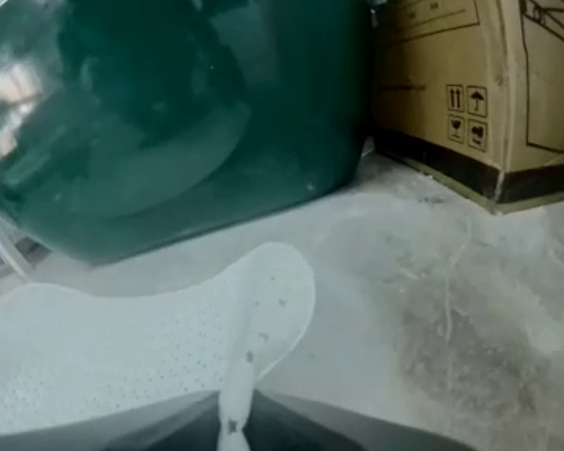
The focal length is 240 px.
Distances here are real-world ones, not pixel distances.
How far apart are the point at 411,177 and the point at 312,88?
28.8 cm

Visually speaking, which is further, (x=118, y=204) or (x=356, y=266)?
(x=118, y=204)

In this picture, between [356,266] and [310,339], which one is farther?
[356,266]

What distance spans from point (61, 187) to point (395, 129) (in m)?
0.744

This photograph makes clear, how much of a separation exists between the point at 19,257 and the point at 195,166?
102.8 centimetres

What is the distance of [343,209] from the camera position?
1.438 feet

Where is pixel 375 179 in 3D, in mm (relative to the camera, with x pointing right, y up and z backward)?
(206, 105, -531)

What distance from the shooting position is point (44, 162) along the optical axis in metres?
0.295

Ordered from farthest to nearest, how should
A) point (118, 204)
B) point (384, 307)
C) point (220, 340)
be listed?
1. point (118, 204)
2. point (384, 307)
3. point (220, 340)

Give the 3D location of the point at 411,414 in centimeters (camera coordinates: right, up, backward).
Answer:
(10.6, -13.4, -13.8)

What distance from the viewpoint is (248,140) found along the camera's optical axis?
0.383m

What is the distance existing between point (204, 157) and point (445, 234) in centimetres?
38.2

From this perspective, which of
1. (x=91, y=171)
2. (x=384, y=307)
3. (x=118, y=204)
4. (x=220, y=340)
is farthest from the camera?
(x=118, y=204)

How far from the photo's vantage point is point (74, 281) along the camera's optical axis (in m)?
0.454

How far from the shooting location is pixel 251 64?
318 millimetres

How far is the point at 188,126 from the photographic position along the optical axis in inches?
13.54

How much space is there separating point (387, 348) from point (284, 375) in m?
0.097

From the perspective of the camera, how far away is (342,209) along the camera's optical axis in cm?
44.0

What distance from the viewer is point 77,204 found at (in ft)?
1.190

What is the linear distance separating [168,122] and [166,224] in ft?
0.655

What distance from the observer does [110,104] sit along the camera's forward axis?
11.36 inches

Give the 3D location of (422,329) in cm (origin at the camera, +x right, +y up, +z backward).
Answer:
(13.7, -9.2, -20.1)

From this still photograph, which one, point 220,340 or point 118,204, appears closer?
point 220,340
